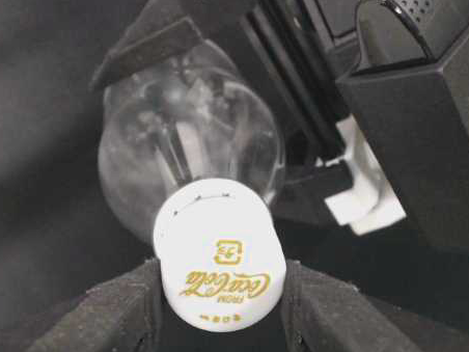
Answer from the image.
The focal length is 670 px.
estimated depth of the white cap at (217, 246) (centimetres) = 15.6
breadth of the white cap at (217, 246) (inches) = 1.1
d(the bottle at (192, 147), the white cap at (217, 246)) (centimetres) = 7.0
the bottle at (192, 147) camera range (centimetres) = 21.7
